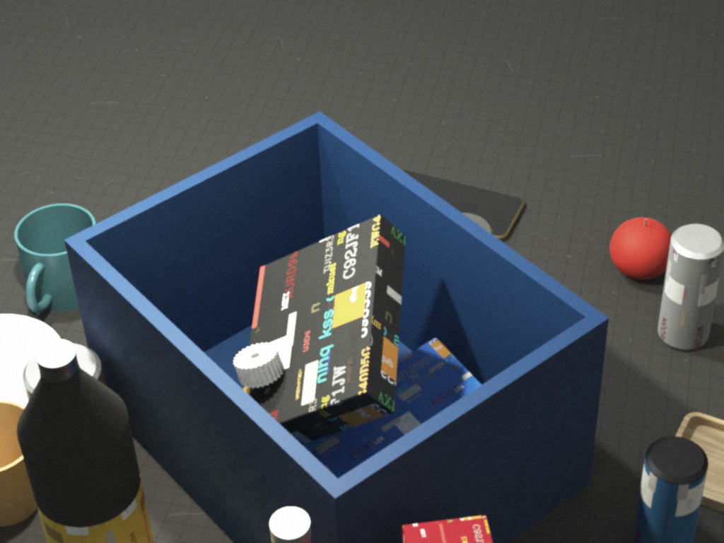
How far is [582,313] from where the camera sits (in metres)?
1.265

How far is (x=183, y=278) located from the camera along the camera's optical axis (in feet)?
4.819

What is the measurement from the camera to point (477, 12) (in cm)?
202.5

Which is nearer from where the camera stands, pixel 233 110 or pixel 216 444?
pixel 216 444

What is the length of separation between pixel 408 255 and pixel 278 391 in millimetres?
227

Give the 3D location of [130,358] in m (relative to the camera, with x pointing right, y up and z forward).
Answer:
(-0.214, -0.081, 1.362)

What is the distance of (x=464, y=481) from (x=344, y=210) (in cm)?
37.9

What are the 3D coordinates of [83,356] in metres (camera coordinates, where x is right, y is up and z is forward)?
(-0.265, -0.081, 1.399)

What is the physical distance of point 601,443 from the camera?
1444 millimetres

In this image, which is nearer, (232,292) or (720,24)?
(232,292)

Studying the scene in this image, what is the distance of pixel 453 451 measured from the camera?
1.204 metres

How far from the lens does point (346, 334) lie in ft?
4.220

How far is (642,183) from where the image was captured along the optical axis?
5.707 feet

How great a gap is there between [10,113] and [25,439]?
825 millimetres

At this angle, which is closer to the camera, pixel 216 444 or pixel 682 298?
pixel 216 444

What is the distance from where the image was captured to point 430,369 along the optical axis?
4.627 feet

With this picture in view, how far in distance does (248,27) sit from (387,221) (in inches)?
29.29
